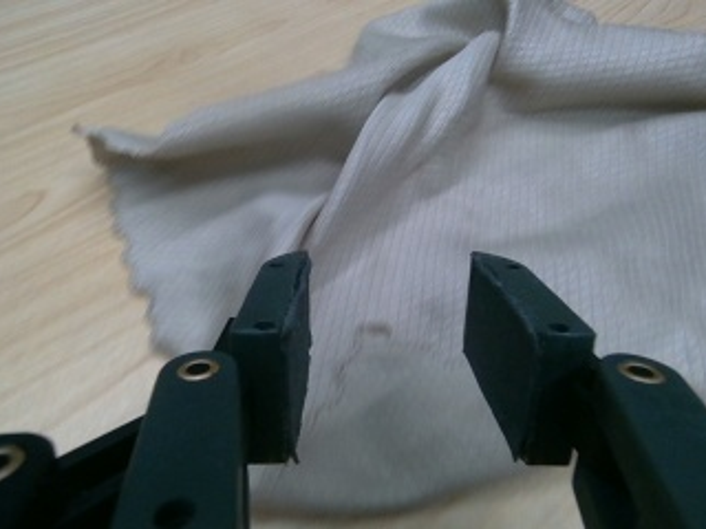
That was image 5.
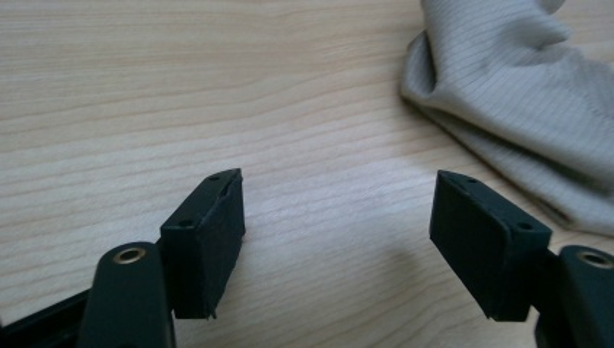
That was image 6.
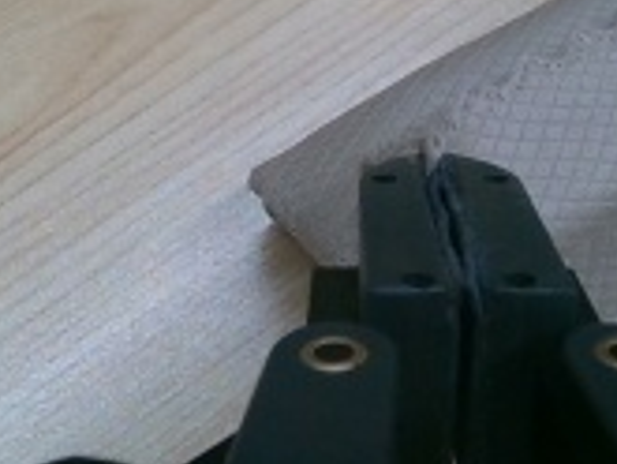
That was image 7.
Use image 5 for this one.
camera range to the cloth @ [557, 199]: 17 cm.
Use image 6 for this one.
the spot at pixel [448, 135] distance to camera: 14 cm.
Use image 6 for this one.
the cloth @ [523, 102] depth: 15 cm.
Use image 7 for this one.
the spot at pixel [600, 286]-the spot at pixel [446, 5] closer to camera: The spot at pixel [600, 286].
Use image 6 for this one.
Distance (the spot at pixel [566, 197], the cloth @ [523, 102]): 5 cm.
